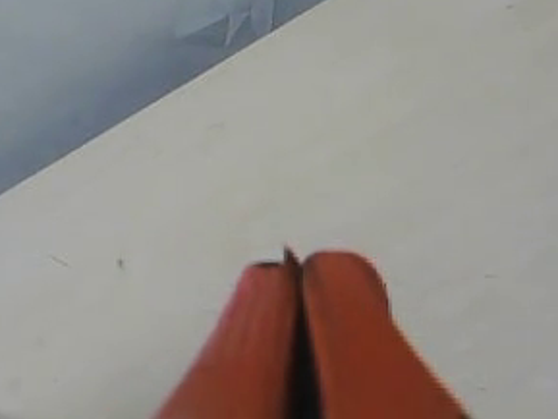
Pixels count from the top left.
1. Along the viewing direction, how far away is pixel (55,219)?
63.1 centimetres
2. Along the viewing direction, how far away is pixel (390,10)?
62.2 centimetres
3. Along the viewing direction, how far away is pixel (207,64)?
74.7 centimetres
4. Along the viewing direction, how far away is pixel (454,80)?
52.5 centimetres
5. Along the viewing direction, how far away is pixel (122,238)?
57.3 centimetres
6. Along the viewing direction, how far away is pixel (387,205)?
47.3 centimetres
